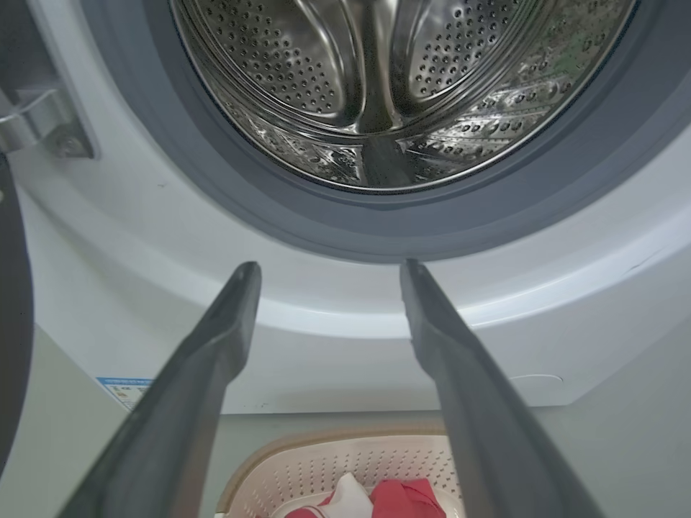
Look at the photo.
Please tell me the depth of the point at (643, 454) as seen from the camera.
49.8 cm
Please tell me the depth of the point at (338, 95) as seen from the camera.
57.2 cm
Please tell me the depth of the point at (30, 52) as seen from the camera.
16.4 cm
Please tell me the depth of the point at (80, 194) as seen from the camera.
22.8 cm
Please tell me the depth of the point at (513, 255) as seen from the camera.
29.6 cm
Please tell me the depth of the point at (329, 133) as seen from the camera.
61.5 cm
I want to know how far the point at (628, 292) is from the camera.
30.4 cm
